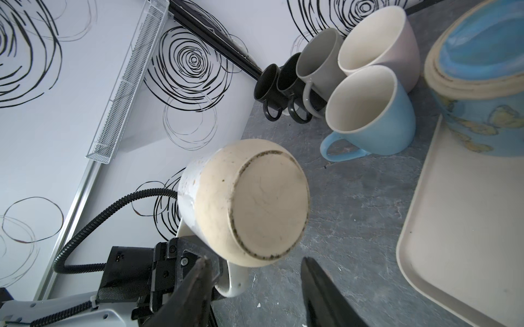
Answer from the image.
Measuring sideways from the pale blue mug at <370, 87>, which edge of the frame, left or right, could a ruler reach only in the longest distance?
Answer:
left
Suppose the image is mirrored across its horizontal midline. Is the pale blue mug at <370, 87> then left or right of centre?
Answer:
right
